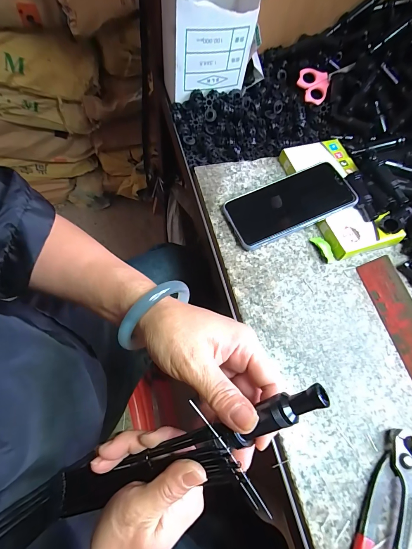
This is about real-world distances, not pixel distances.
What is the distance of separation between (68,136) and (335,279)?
112.2 cm

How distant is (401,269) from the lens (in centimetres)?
35.4

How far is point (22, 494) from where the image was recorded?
0.237m

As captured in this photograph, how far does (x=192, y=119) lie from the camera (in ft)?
1.449

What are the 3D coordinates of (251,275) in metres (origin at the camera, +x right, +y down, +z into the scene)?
(0.054, 0.002, 0.334)

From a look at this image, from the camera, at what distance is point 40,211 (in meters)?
0.258

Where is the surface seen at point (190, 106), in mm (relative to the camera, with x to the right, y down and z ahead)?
(-26, -269, 453)

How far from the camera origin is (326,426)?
0.271 meters

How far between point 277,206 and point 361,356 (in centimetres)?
19.9

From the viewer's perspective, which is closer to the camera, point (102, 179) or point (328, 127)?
point (328, 127)

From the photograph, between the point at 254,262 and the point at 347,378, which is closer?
the point at 347,378

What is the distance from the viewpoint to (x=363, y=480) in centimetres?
25.5

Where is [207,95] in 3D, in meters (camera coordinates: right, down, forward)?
(0.002, -0.283, 0.446)

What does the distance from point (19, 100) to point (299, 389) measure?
1124 mm

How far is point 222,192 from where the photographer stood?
1.266 feet

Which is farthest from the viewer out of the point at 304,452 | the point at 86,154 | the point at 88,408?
the point at 86,154

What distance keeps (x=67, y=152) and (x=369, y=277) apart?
46.62 inches

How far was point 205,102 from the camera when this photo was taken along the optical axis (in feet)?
1.469

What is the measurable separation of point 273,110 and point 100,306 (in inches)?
16.45

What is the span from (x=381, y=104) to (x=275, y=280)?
0.353 meters

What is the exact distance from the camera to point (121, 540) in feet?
0.605

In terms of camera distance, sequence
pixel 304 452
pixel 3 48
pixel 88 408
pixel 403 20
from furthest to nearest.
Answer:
pixel 3 48
pixel 403 20
pixel 88 408
pixel 304 452

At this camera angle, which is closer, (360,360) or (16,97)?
(360,360)
